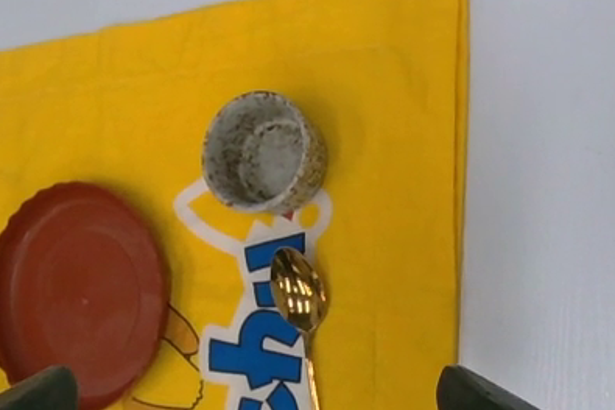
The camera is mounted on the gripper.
Q: How far is the red plate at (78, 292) from me, looking through this camera? Answer in a sentence.
A: The camera sees the red plate at a depth of 18.5 inches.
Q: How far is the speckled cup from me, looking through this camera? Answer in a sentence.
A: The camera sees the speckled cup at a depth of 15.6 inches.
Q: How far is the spoon from me, looking through this camera? Answer in a sentence.
A: The camera sees the spoon at a depth of 14.5 inches.
Q: Gripper needs to go left or right to reach the red plate? Answer in a sentence.
A: Compared with the jaws, the red plate is off to the left.
Q: From the wrist camera, does the spoon show up left or right of the gripper? Answer in a sentence.
A: From the hand's current position, the spoon is to the right.
